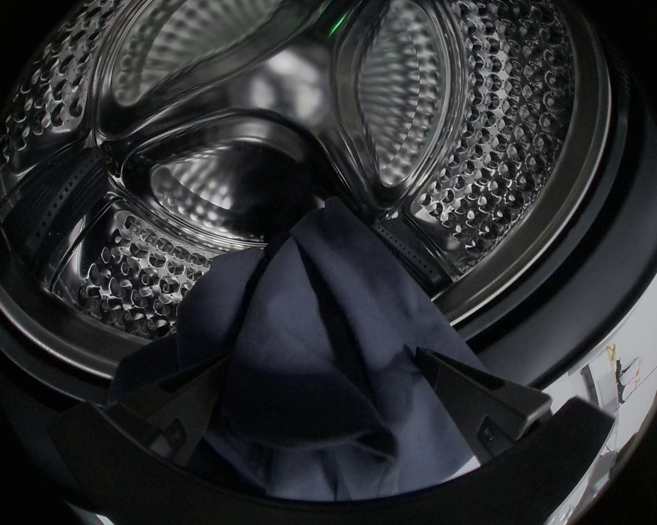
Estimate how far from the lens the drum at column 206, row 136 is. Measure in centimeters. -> It's roughly 15.0 cm from the lens.
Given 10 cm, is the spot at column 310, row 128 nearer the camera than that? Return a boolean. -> false
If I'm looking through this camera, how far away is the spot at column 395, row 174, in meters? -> The camera is 0.271 m from the spot at column 395, row 174.
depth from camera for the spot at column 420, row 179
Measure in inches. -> Its depth is about 10.7 in.
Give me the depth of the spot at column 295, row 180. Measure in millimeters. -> Around 223 mm.
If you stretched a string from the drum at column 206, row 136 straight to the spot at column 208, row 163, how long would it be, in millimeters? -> About 34 mm.
